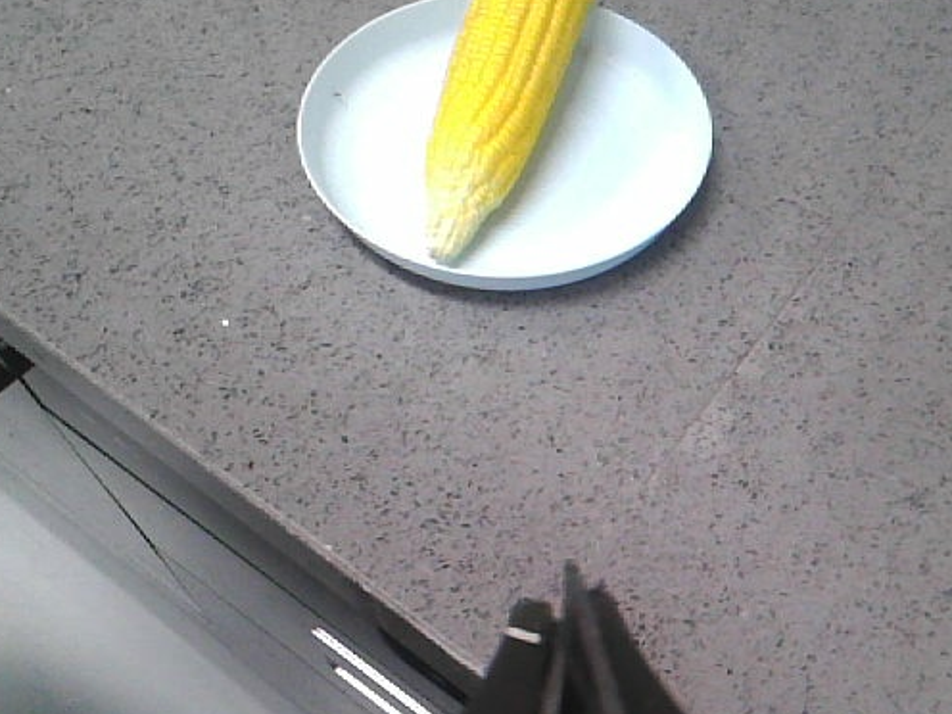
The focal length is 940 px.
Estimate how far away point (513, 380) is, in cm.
37.4
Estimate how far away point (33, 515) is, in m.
1.228
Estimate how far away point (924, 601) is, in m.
0.332
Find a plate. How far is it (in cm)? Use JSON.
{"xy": [618, 164], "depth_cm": 43.6}
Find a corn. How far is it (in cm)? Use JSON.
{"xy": [524, 20], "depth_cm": 41.0}
